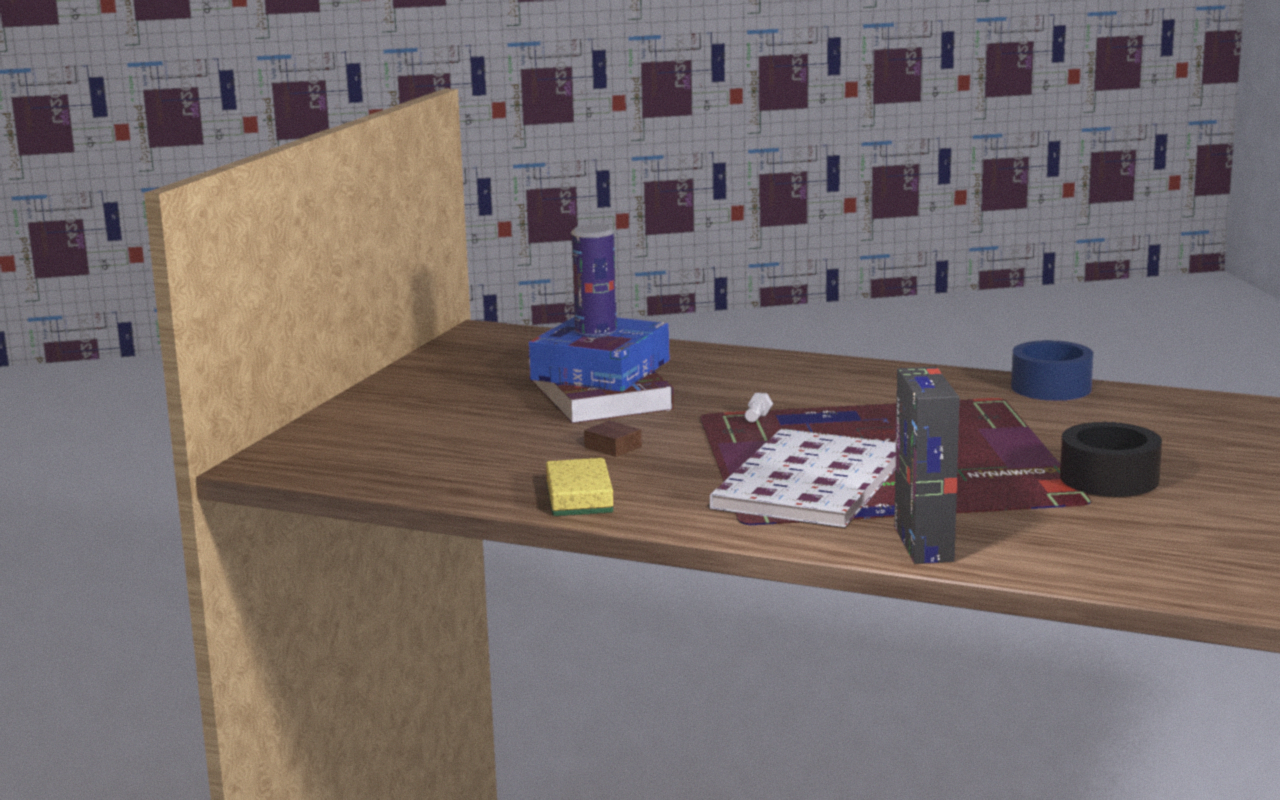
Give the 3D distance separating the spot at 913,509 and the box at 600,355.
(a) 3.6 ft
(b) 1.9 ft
(b) 1.9 ft
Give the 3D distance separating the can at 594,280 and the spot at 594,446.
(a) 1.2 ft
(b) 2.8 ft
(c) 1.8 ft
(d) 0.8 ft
(d) 0.8 ft
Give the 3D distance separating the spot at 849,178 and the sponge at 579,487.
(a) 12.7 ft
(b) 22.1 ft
(a) 12.7 ft
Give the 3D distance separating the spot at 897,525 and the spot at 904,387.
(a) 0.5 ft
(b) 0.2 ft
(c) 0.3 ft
(a) 0.5 ft
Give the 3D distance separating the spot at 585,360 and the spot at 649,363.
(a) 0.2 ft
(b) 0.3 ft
(b) 0.3 ft
